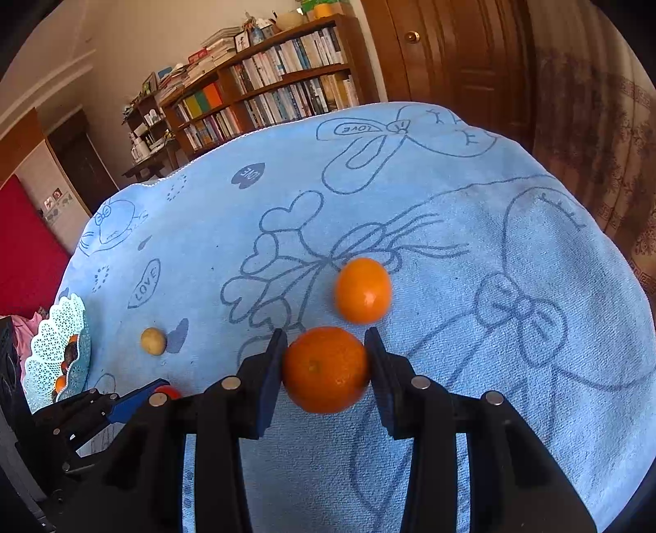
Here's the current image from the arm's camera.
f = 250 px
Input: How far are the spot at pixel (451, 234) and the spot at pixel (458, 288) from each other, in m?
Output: Roughly 0.054 m in a straight line.
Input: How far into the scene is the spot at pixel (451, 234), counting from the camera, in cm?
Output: The camera is 19.0 cm from the spot at pixel (451, 234).
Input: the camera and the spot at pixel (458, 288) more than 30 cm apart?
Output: nope
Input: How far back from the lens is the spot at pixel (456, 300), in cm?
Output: About 15.4 cm from the camera.
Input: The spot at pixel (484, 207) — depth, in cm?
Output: Roughly 19.2 cm from the viewpoint.
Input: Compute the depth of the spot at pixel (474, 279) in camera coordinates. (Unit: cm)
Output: I'd say 15.8 cm.
